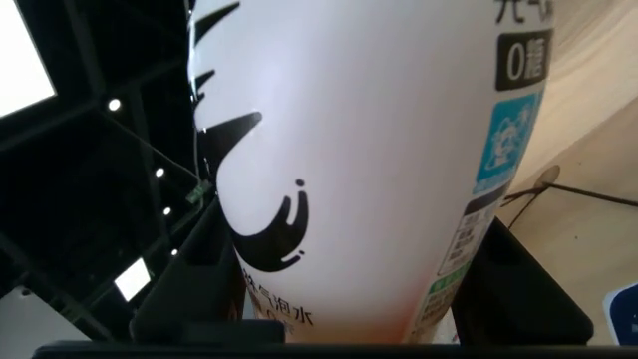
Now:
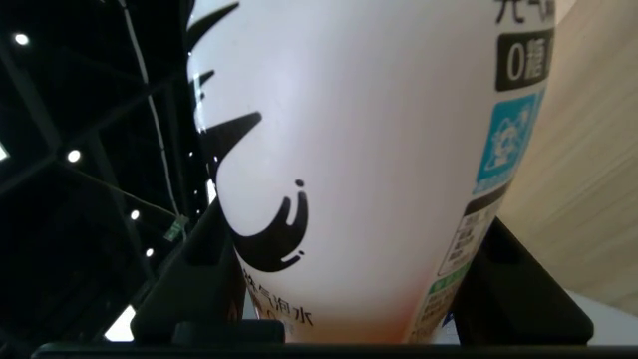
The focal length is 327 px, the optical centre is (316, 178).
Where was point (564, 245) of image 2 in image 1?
out of view
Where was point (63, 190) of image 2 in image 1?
[98, 137]
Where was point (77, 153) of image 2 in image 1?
[117, 102]
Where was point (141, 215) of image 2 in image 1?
[165, 173]
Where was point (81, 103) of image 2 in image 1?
[128, 54]
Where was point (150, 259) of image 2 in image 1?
[166, 217]
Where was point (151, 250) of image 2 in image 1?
[168, 209]
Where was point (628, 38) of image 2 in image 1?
out of view
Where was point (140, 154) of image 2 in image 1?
[174, 114]
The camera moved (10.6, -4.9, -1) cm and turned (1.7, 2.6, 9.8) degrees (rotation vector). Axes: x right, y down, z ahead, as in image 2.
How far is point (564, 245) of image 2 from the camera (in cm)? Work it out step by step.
Match in image 1: out of view, so can't triangulate
Depth ≈ 19.6 cm
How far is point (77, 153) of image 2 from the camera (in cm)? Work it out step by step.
Match in image 1: (117, 102)
Lens distortion: small
With the camera's turn undone = (117, 102) rotated by (-1.7, -2.6, -9.8) degrees = (88, 147)
Disparity in x = 88 − 77 = 11 px
Pixels from centre = 88 − 316 = -228 px
Depth = (focal length × move right − pixels from centre × move ahead) ÷ disparity = (327 × 10.6 − (-228) × (-1)) ÷ 11 = (3466.2 − 228) ÷ 11 = 3238.2 ÷ 11 = 294.4 cm
